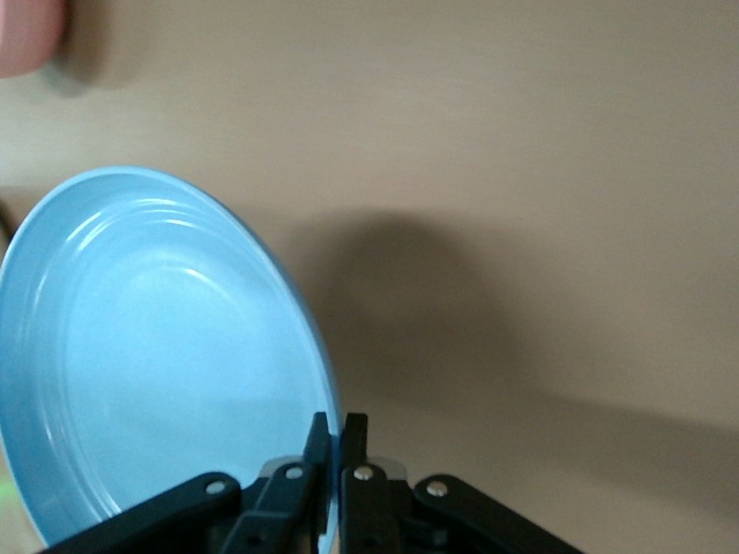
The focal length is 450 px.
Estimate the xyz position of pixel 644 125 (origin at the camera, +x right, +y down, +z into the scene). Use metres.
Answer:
(0.108, -0.061, 0.176)

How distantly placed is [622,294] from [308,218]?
17.3 cm

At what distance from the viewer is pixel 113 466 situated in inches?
8.66

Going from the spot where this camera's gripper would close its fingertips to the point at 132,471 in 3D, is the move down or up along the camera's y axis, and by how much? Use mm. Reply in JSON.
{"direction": "down", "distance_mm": 34}

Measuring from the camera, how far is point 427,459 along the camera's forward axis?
0.26 meters

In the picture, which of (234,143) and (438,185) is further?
(234,143)

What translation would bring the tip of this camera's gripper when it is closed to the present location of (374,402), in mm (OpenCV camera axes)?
(12, 15, 107)

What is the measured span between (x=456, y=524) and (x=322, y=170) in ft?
0.68

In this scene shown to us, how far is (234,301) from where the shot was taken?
0.17m

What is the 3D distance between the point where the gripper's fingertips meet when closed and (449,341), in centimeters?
9.4

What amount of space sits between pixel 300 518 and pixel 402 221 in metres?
0.17

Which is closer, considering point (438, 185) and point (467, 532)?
point (467, 532)

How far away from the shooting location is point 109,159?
1.219 feet

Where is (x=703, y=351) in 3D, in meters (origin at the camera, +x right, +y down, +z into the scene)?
(0.135, 0.030, 0.180)

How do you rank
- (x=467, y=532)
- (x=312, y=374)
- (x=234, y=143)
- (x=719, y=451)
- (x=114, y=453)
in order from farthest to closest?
(x=234, y=143) → (x=114, y=453) → (x=719, y=451) → (x=312, y=374) → (x=467, y=532)

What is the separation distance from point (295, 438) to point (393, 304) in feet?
0.33

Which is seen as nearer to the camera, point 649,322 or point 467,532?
point 467,532

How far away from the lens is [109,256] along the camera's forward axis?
7.73 inches

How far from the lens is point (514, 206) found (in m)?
0.21

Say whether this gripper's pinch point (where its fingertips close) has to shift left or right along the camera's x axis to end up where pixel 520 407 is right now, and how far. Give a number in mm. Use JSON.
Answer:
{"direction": "right", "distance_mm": 85}

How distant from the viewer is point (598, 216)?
190mm

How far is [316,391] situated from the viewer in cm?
15.9

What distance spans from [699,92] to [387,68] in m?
0.14

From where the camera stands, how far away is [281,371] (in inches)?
6.68

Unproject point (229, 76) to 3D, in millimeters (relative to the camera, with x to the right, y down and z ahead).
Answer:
(-92, -130, 285)

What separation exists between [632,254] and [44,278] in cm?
26.2

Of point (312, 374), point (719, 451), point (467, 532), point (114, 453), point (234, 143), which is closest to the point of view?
point (467, 532)
